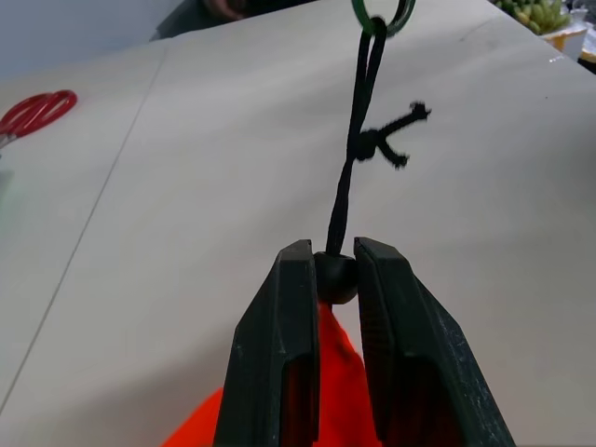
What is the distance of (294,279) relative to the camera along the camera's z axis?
0.076m

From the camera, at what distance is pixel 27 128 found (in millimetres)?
405

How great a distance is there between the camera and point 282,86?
347 millimetres

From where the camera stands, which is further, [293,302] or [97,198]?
[97,198]

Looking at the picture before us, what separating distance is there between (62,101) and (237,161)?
304 mm

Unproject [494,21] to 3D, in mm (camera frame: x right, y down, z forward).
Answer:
(194, -201, 358)

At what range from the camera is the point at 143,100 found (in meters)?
0.396

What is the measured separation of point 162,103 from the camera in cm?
38.0

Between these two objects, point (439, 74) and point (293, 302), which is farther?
point (439, 74)

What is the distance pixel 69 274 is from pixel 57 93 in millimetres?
323

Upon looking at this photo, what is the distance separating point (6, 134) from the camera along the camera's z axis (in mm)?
401

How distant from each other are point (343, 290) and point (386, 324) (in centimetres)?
2.9

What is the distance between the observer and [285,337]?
0.209 feet

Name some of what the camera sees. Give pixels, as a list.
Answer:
- black cord stopper (335, 278)

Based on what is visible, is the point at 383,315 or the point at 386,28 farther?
the point at 386,28

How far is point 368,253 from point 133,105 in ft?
1.266

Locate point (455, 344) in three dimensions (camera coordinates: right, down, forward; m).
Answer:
(0.028, 0.021, 0.064)

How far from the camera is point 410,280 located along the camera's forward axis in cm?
7.4
